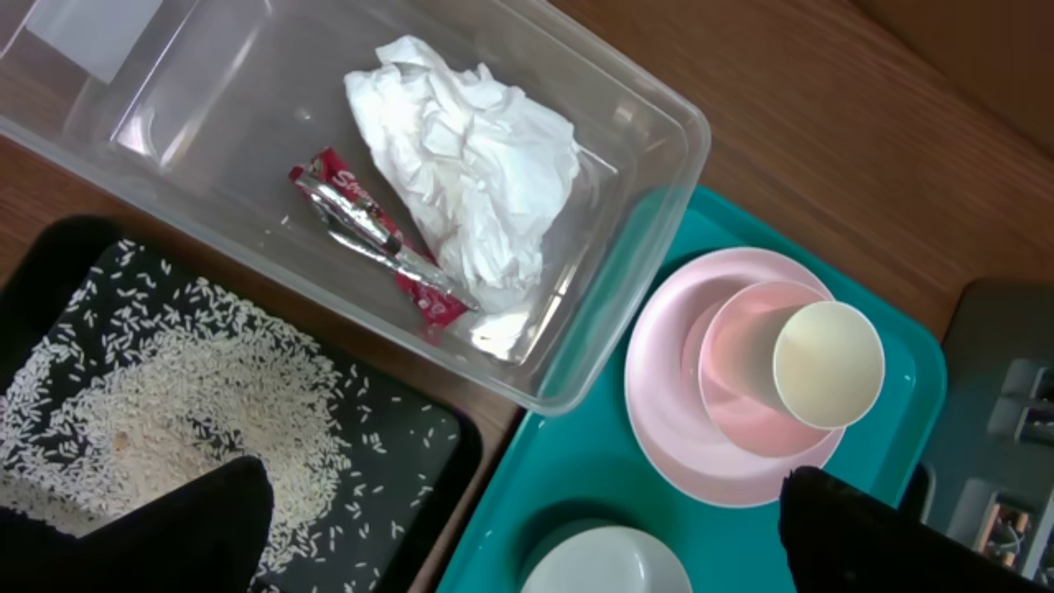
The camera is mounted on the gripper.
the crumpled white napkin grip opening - 0.11 m
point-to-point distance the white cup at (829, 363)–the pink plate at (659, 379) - 0.11 m
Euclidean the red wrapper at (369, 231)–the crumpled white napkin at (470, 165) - 0.07 m
